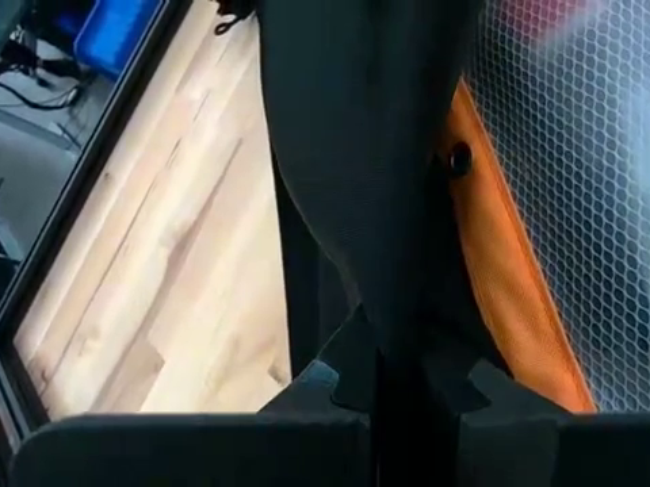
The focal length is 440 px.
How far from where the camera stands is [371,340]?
0.082m

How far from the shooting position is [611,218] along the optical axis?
0.422 feet

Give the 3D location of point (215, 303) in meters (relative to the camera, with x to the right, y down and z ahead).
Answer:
(-0.078, 0.043, 0.318)

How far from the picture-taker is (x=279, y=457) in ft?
0.116

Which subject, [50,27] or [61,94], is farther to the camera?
[61,94]

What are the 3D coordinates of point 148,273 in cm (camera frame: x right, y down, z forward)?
(-14.8, 2.6, 37.6)

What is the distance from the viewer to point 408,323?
0.089 meters

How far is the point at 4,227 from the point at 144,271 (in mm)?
2963

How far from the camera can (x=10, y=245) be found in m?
2.593

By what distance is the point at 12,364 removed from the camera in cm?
45.5

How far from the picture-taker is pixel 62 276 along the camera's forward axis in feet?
1.505

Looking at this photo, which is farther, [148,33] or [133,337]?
[148,33]

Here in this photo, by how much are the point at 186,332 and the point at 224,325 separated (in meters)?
0.039

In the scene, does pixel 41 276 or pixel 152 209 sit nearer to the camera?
pixel 152 209

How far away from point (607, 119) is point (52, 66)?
329.9 cm

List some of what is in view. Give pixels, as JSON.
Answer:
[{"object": "white mesh pouch", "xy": [626, 176]}]

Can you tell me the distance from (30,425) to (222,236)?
25.2cm

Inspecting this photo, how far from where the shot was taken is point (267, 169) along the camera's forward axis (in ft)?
1.074
